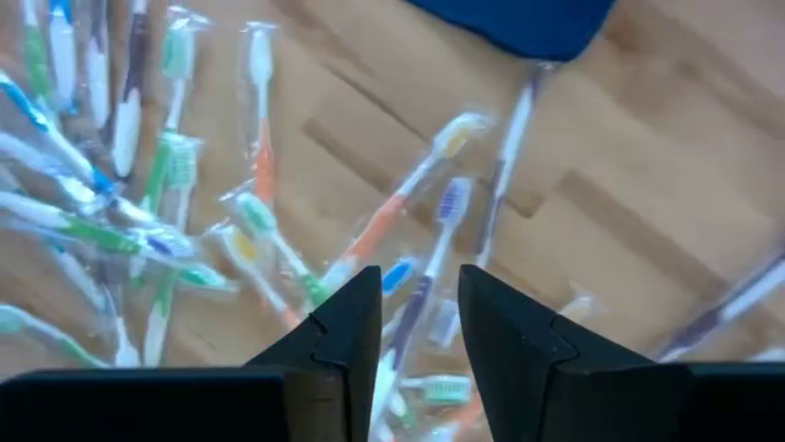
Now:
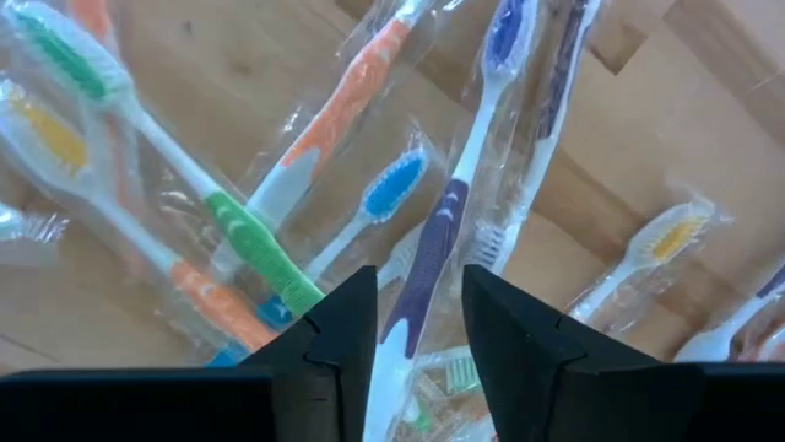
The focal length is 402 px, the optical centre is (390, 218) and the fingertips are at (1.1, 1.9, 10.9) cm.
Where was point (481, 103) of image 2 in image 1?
[441, 236]
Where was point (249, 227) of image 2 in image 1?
[320, 292]
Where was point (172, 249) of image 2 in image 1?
[283, 300]
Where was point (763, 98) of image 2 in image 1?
[635, 236]
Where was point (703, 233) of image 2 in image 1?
[586, 317]
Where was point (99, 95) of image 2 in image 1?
[264, 230]
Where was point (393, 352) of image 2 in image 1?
[382, 365]
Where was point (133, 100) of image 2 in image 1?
[276, 231]
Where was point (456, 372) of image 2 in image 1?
[432, 390]
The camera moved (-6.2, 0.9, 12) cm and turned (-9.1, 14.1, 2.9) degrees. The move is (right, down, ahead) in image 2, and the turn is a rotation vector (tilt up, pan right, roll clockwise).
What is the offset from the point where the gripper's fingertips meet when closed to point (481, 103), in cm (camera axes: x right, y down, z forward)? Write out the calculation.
Match in image 1: (441, 236)
Lens distortion: small
Corrected for the turn = (441, 236) rotated by (9.1, -14.1, -2.9) degrees = (341, 172)
Disparity in x = 341 − 481 = -140 px
Pixels from centre = 341 − 390 = -49 px
Depth = (focal length × move right − pixels from centre × move ahead) ÷ disparity = (402 × (-6.2) − (-49) × 12) ÷ (-140) = (-2492.4 − (-588)) ÷ (-140) = -1904.4 ÷ (-140) = 13.6 cm
Right of the camera = (x − centre x) × depth ÷ focal length = (481 − 390) × 13.6 ÷ 402 = 3.1 cm
Down from the camera = (y − centre y) × depth ÷ focal length = (103 − 218) × 13.6 ÷ 402 = -3.9 cm
Offset = (right, down, depth) − fingertips = (3.1, -3.9, 13.6) − (1.1, 1.9, 10.9) = (2.0, -5.8, 2.7) cm
Between the fingers? no
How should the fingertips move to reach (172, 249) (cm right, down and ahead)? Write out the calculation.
Match in image 1: (283, 300)
Lens distortion: small
Corrected for the turn = (283, 300) rotated by (9.1, -14.1, -2.9) degrees = (174, 248)
Disparity in x = 174 − 172 = 2 px, too small to triangulate
Depth by eye ≈ 14.3 cm
Right of the camera = (x − centre x) × depth ÷ focal length = (172 − 390) × 14.3 ÷ 402 = -7.8 cm
Down from the camera = (y − centre y) × depth ÷ focal length = (249 − 218) × 14.3 ÷ 402 = 1.1 cm
Offset = (right, down, depth) − fingertips = (-7.8, 1.1, 14.3) − (1.1, 1.9, 10.9) = (-8.9, -0.8, 3.4) cm
Between the fingers? no
